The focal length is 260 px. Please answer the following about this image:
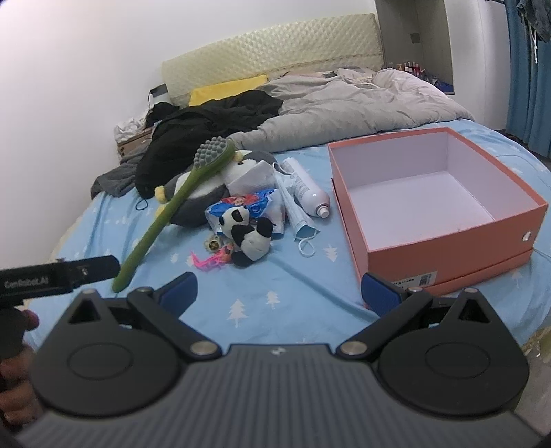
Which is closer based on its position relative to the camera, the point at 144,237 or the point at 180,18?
the point at 144,237

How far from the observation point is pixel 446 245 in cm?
24.7

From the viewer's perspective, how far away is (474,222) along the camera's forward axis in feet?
1.28

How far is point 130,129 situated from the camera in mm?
1785

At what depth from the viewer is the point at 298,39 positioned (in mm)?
1692

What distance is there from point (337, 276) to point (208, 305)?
0.726 ft

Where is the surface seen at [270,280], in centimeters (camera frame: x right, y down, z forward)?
(-1.6, 11.4, 42.0)

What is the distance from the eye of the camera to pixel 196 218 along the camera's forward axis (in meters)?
0.57

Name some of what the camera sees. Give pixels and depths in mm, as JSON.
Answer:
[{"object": "small panda plush", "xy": [247, 232], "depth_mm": 459}, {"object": "long green brush", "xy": [172, 210], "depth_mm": 541}, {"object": "grey penguin plush", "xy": [201, 192], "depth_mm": 572}]

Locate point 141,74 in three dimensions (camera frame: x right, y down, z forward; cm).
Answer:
(-129.1, -127.9, 186.8)

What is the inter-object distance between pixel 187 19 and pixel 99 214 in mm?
1835

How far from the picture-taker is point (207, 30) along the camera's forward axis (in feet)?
5.55

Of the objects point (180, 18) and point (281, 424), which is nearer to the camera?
point (281, 424)

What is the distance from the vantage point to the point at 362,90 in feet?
3.34

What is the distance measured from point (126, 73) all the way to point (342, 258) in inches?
99.19

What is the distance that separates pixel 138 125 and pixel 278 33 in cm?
136.9

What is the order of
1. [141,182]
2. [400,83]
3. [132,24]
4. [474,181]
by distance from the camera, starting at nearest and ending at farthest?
[474,181] < [141,182] < [400,83] < [132,24]

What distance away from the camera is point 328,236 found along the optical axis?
18.90 inches
